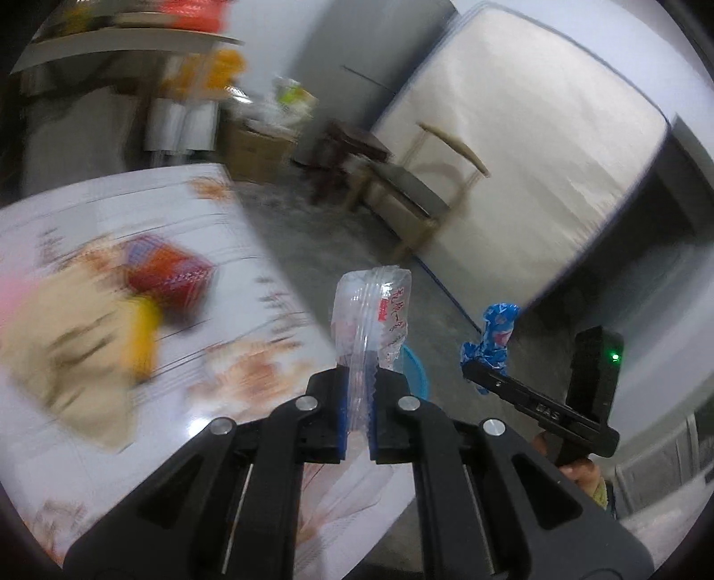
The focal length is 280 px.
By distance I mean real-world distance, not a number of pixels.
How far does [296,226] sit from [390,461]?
4.187 feet

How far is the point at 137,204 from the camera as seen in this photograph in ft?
0.929

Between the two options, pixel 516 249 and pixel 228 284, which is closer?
pixel 228 284

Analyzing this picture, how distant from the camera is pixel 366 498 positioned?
7.85 inches

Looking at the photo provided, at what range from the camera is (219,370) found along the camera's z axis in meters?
0.224

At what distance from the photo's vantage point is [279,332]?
0.285 metres

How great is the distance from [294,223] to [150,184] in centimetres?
96.7

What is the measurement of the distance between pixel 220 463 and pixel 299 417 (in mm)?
29

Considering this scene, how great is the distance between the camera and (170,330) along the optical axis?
219 millimetres

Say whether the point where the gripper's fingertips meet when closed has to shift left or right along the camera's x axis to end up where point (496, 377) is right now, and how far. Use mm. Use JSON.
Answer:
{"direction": "right", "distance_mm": 126}

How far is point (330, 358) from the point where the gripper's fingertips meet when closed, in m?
0.178

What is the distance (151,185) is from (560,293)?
4126 mm

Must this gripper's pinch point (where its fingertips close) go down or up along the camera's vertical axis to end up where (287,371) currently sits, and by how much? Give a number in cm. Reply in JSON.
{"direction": "down", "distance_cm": 5.3}

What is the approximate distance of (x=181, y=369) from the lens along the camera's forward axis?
0.202 metres

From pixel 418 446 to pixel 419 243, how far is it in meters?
1.536

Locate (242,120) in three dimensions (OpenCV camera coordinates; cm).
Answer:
(-59.3, -84.0, 113.1)

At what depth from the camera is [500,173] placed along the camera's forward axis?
1.252 meters

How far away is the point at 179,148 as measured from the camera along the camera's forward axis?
1089 mm

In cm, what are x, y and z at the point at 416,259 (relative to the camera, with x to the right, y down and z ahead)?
(35.2, -15.3, 163.1)

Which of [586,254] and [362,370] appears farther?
[586,254]

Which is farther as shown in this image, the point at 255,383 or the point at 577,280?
the point at 577,280

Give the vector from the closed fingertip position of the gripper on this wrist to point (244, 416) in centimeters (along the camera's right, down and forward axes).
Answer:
(-10.0, 8.2, 7.6)

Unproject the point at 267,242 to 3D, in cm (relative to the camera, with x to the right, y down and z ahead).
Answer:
(-38.0, -17.6, 109.1)

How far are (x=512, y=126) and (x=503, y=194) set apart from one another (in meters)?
0.413

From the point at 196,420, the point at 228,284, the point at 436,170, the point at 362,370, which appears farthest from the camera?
the point at 436,170

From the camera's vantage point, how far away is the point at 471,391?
3.597ft

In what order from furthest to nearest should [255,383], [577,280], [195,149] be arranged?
[577,280] > [195,149] > [255,383]
